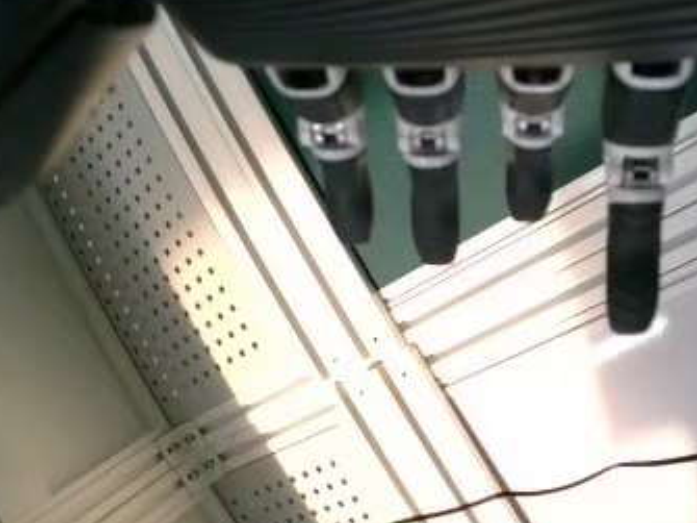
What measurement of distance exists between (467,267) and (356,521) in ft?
1.01

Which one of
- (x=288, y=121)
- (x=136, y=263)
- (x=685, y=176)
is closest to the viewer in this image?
(x=685, y=176)

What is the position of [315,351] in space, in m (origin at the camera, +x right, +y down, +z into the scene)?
(-0.033, 0.085, 0.734)

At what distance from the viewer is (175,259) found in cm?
79.8

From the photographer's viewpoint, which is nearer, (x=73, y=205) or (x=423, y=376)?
(x=423, y=376)

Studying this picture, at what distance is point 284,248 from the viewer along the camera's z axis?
0.71m

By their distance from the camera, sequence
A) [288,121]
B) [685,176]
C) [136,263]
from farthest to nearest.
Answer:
[136,263]
[288,121]
[685,176]

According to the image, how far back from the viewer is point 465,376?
26.89 inches

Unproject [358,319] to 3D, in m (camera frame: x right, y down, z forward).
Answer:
(0.008, 0.053, 0.701)

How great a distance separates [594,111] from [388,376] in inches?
11.95

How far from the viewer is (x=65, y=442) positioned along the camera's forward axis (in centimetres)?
78.6

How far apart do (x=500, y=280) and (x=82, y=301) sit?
0.49 meters

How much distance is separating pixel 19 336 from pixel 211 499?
0.28 m

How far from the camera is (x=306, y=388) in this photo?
75.9 cm

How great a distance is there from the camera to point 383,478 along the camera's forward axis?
74.0 centimetres

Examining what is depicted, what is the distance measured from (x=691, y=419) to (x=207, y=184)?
48.7cm

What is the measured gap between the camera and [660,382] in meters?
0.59

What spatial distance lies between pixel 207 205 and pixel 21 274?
0.810 ft

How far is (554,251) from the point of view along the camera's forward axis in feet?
1.99

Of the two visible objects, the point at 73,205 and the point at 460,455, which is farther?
the point at 73,205

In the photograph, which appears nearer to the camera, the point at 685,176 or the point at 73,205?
the point at 685,176

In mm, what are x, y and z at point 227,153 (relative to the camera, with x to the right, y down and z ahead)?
(-113, -99, 716)

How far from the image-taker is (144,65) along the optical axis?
73.8 cm
